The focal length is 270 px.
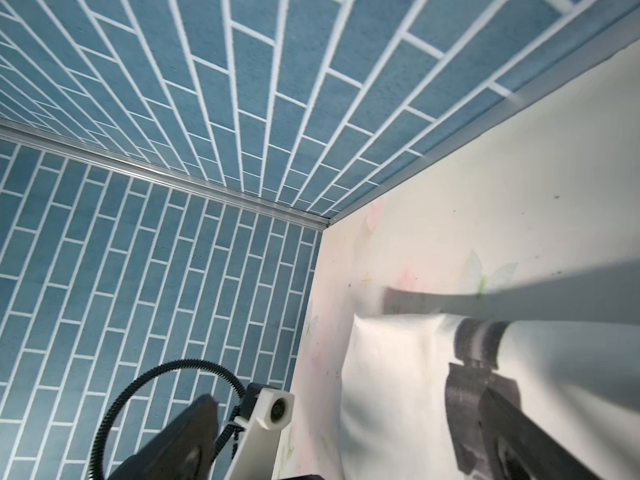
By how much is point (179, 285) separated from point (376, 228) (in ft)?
1.681

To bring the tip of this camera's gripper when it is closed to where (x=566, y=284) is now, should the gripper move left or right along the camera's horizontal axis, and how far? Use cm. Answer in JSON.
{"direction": "right", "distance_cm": 11.6}

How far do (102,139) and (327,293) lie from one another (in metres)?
0.528

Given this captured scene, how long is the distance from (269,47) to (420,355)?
0.266 meters

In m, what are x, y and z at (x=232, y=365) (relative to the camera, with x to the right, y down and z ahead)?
(-0.209, 0.288, 0.669)

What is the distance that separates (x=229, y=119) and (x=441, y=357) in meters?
0.363

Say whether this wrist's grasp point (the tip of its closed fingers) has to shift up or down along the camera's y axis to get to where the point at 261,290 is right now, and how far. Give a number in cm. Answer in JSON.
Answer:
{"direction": "down", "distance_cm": 7.0}

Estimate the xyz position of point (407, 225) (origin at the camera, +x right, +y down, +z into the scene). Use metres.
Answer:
(0.098, -0.014, 0.292)

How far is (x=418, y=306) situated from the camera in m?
0.237

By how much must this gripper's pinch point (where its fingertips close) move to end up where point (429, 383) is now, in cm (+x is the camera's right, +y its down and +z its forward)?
(6.7, 3.7, 8.1)

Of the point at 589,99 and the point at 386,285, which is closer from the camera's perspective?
the point at 589,99

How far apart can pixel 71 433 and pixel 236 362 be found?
0.328 m

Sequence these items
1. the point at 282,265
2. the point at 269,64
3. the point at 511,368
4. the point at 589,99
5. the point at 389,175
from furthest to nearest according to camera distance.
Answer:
the point at 282,265 → the point at 389,175 → the point at 269,64 → the point at 589,99 → the point at 511,368

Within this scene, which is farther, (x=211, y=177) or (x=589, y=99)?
(x=211, y=177)

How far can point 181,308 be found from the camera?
65.9 cm

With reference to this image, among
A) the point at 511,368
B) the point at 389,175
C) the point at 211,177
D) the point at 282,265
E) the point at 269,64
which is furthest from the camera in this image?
the point at 282,265

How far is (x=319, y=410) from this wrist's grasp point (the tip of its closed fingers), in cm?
38.7

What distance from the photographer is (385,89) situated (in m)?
0.249

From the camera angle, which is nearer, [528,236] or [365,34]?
[528,236]

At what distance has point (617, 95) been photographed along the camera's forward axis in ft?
0.405

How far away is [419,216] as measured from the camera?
271 millimetres

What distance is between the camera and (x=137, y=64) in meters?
0.318

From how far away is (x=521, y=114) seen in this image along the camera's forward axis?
0.178 m

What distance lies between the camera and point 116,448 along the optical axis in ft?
1.955

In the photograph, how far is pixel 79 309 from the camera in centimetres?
61.4

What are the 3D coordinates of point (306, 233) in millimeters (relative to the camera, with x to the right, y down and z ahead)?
(-32, -14, 749)

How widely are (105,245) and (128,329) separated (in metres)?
0.181
